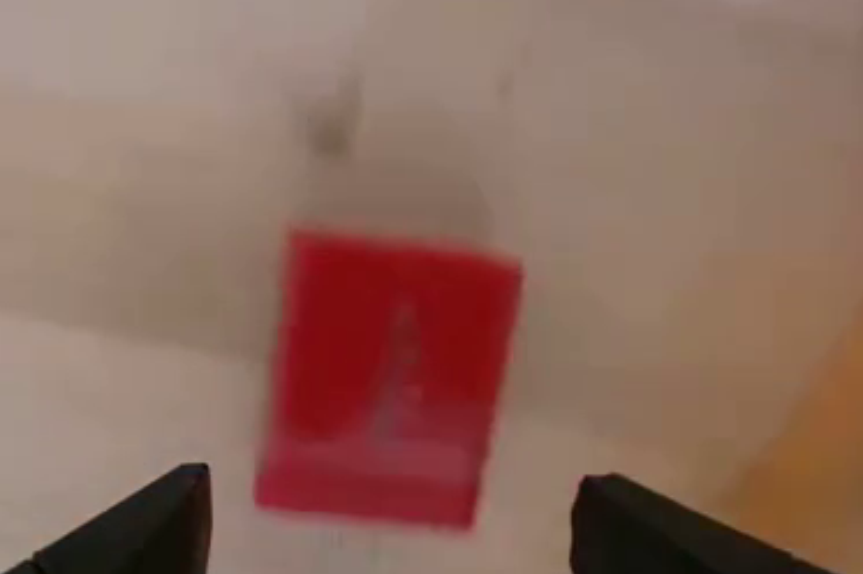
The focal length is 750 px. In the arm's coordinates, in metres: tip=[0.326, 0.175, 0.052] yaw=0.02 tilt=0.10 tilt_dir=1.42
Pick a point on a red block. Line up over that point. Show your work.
Red block: at (389, 378)
Spot straight below the gripper: (377, 416)
Error right in the image ≈ 0.002 m
Error up in the image ≈ 0.008 m
Image right, in the arm's axes = (cos(yaw), sin(yaw)) = (cos(0.02), sin(0.02)) = (1.000, 0.020)
Image up, in the arm's axes = (-sin(yaw), cos(yaw)) = (-0.020, 1.000)
Move = error right × image right + error up × image up = 0.002 × (1.000, 0.020) + 0.008 × (-0.020, 1.000) = (0.002, 0.008) m
Target = tip + move = (0.326, 0.175) + (0.002, 0.008) = (0.328, 0.183) m
Distance to move = √(0.002² + 0.008²) = 0.008 m
Lined up already (within 0.02 m)? 0.008 < 0.02, so yes
